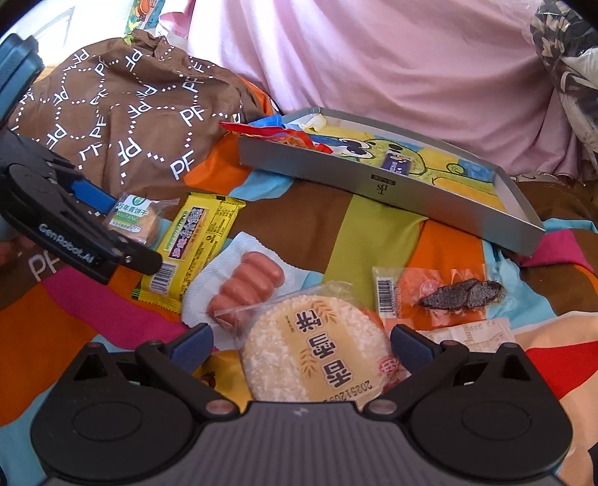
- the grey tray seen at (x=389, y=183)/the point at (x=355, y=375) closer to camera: the point at (x=355, y=375)
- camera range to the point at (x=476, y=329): 153 mm
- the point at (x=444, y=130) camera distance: 402 mm
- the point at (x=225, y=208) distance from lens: 223 mm
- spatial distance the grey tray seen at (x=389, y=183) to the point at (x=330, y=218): 65 mm
